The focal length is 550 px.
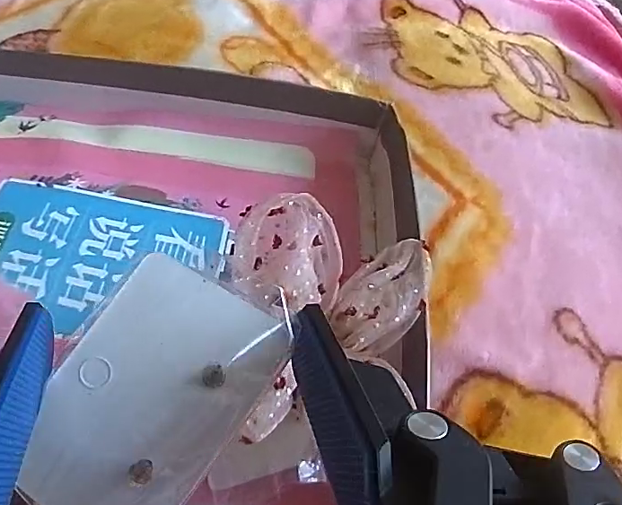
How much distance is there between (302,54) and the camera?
0.41 metres

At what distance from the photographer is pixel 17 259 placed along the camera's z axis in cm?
22.5

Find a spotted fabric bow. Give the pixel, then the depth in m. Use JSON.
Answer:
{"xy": [321, 273], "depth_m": 0.197}

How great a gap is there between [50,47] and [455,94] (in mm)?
303

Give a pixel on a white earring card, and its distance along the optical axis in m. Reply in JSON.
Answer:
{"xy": [167, 388], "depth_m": 0.110}

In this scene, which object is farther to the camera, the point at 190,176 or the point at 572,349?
the point at 190,176

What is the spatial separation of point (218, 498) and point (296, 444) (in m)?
0.03

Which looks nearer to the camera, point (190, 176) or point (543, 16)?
point (190, 176)

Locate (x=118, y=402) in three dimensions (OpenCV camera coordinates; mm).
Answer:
(-38, 32, 108)

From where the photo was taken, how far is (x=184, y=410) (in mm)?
109

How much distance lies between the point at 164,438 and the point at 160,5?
40.0 cm

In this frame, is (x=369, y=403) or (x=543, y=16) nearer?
(x=369, y=403)

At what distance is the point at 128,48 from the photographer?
365 mm

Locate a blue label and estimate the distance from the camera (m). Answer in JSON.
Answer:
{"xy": [88, 256], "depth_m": 0.235}

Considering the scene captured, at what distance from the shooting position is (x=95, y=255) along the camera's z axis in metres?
0.24

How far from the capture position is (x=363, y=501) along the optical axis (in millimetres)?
74

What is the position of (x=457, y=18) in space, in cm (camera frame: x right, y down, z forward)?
(15.0, -21.5, 48.4)

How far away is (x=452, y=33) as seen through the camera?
458 mm

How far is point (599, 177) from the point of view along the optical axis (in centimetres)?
35.5

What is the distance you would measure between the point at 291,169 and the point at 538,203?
15.7 cm
